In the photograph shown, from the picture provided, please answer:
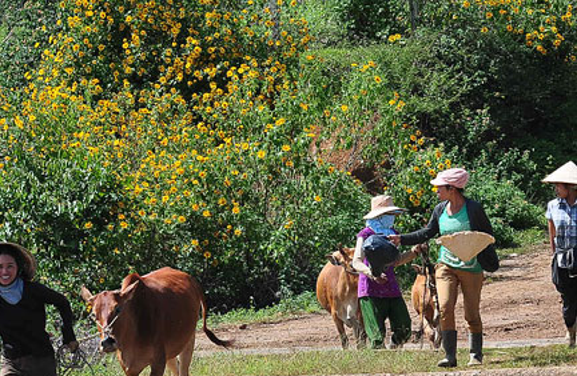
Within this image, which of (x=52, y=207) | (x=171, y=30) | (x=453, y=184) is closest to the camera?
(x=453, y=184)

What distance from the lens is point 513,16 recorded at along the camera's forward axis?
23.7 m

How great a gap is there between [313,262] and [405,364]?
6.13 m

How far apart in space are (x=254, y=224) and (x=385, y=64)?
6.32 m

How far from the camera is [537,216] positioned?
21058 millimetres

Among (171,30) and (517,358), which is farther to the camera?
(171,30)

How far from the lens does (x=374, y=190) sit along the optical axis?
64.9 feet

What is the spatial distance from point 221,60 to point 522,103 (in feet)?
17.9

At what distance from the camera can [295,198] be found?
17.6m

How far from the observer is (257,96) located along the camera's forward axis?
20.4 m

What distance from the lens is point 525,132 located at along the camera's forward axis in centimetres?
2359

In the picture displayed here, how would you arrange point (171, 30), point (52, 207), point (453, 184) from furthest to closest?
point (171, 30) > point (52, 207) > point (453, 184)

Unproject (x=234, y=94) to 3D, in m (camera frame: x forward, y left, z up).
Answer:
(18.96, 0.78, 1.35)

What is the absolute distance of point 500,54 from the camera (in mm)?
23179

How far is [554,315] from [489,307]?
3.67 feet

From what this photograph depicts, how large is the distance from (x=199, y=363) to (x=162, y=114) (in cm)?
749

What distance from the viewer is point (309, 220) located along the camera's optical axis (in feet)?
56.9

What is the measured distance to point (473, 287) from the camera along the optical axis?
11317 mm

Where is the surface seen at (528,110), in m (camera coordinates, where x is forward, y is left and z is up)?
(23.66, -4.32, 1.41)

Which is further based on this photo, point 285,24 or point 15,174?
point 285,24

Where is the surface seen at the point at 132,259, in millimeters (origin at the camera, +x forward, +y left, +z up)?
(16705, 1972, -907)

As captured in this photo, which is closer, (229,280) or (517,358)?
(517,358)

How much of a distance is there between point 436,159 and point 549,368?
8027mm
